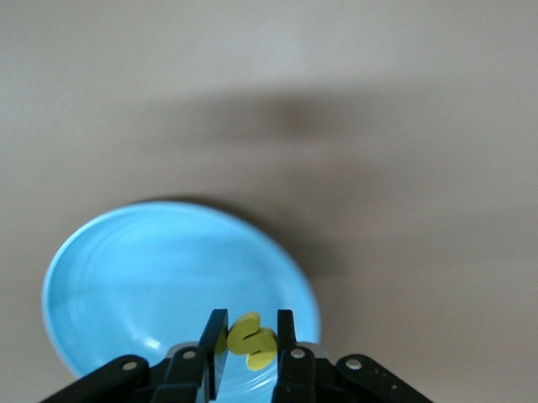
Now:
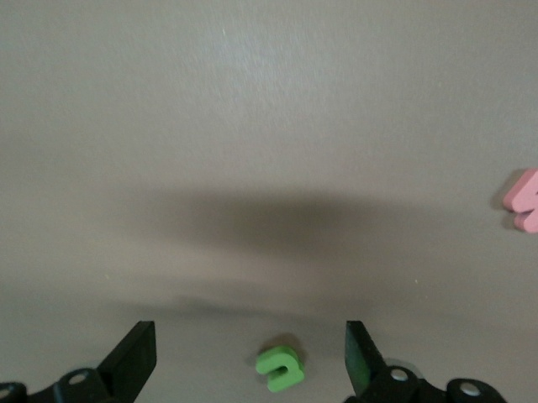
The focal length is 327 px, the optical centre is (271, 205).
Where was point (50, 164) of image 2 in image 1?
[419, 375]
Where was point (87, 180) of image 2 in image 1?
[444, 379]
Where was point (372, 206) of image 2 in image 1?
out of view
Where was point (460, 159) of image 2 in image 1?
out of view
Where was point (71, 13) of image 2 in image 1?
[436, 296]
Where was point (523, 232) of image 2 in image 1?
out of view
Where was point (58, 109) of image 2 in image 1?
[425, 346]
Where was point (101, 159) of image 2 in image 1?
[454, 367]
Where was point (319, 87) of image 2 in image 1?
out of view
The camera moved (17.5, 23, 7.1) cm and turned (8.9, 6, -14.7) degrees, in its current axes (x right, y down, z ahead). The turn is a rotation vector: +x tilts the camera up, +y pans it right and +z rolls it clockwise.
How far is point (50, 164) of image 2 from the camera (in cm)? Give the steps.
Same point in image 1: (419, 375)
Lens distortion: small
With the camera's turn undone = (419, 375) rotated by (-8.9, -6, 14.7) degrees = (336, 469)
Disparity in y = 469 - 164 = 305 px
Pixels from centre = 469 - 205 = 264 px
Depth = (focal length * move down - pixels from centre * move ahead) / disparity = (327 * 23 - 264 * 7.1) / 305 = (7521 - 1874.4) / 305 = 5646.6 / 305 = 18.5 cm
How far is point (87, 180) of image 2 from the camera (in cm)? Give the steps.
Same point in image 1: (444, 379)
Lens distortion: small
With the camera's turn undone = (444, 379) rotated by (-8.9, -6, 14.7) degrees = (360, 479)
Disparity in y = 479 - 180 = 299 px
Pixels from centre = 479 - 205 = 274 px
Depth = (focal length * move down - pixels from centre * move ahead) / disparity = (327 * 23 - 274 * 7.1) / 299 = (7521 - 1945.4) / 299 = 5575.6 / 299 = 18.6 cm
